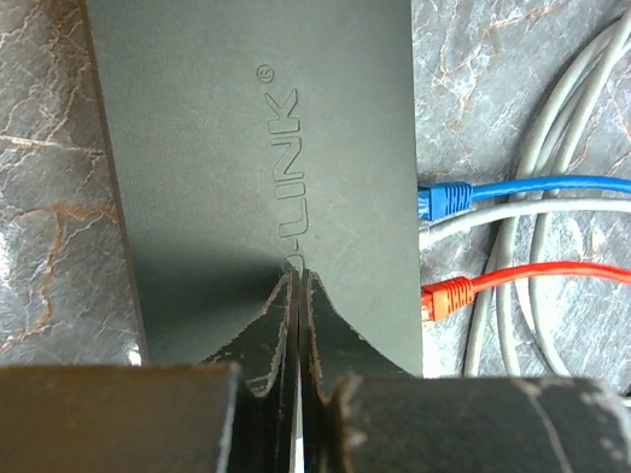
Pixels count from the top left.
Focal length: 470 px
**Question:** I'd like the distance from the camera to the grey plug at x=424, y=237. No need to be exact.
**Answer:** ~188 millimeters

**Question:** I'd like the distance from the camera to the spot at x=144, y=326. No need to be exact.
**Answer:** ~134 millimeters

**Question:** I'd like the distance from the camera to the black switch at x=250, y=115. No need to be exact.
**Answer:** ~137 millimeters

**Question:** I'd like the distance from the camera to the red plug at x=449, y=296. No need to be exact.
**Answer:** ~196 millimeters

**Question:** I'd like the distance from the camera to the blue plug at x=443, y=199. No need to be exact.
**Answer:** ~186 millimeters

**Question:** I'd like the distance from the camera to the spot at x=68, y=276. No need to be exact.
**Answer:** ~146 millimeters

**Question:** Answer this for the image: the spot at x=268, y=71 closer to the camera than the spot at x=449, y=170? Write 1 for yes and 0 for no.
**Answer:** 1

